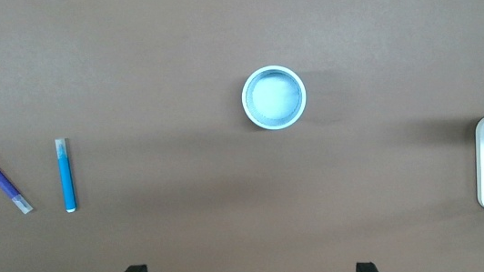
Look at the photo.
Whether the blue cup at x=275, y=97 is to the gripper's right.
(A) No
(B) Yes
B

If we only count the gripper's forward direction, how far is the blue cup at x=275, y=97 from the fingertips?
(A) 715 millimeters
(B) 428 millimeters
B

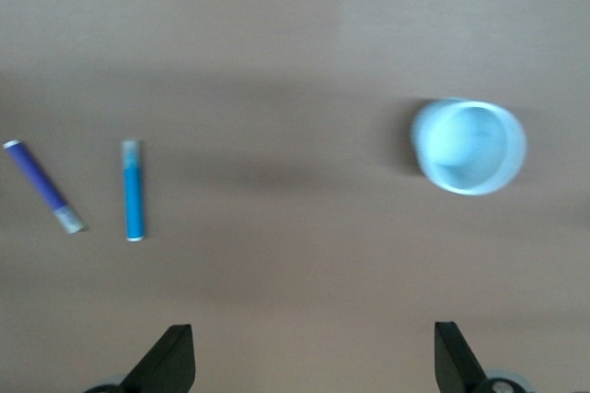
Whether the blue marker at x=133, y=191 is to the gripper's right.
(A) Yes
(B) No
B

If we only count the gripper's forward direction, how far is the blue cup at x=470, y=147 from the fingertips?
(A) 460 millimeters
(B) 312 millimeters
B

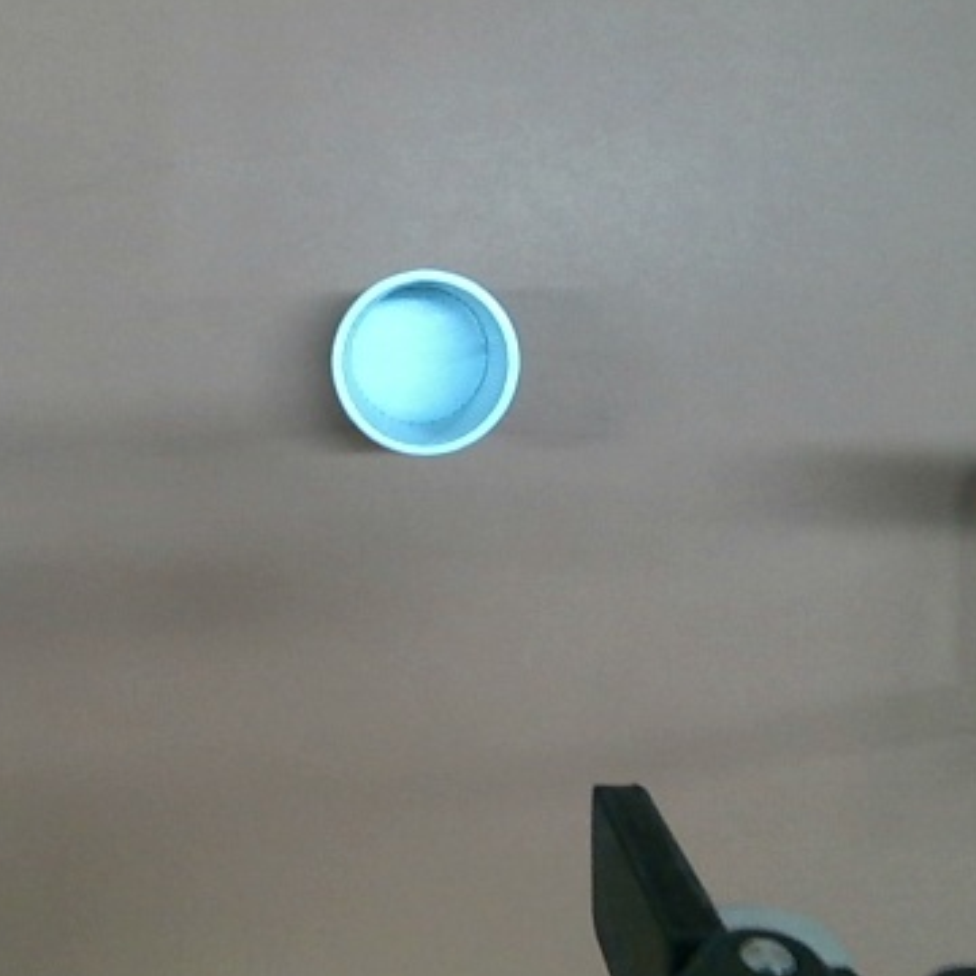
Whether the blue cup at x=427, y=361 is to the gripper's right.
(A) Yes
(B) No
A

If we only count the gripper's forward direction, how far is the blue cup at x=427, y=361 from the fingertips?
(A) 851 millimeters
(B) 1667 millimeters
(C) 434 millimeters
C

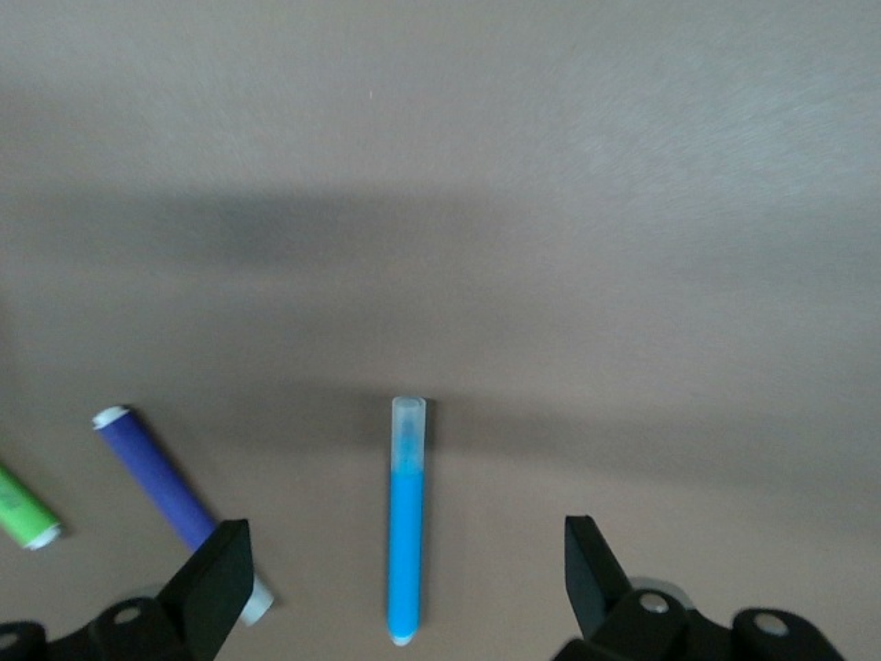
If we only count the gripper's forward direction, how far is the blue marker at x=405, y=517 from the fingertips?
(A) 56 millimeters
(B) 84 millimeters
B

